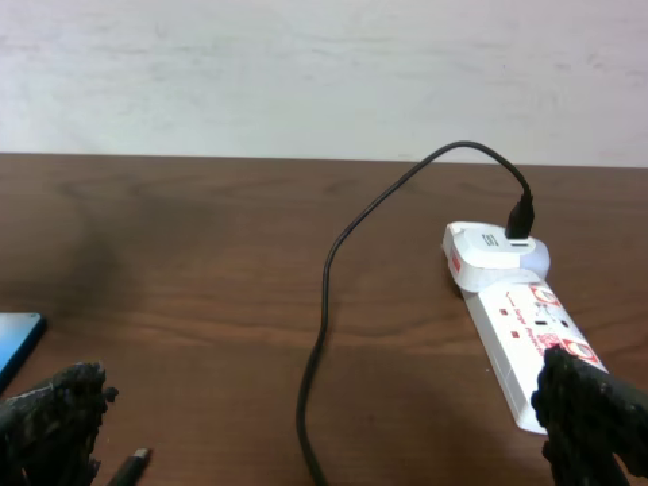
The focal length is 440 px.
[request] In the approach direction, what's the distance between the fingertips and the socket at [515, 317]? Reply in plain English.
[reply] Along the gripper's pointing direction, the socket at [515, 317] lies ahead of the fingertips by 185 mm.
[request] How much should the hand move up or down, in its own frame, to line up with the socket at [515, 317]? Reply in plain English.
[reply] The up/down offset of the socket at [515, 317] from the tool axis, in the gripper frame, is 104 mm down.
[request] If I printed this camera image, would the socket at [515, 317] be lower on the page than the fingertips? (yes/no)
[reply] No.
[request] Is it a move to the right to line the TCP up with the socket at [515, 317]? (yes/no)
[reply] Yes
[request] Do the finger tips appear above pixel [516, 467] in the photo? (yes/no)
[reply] Yes.
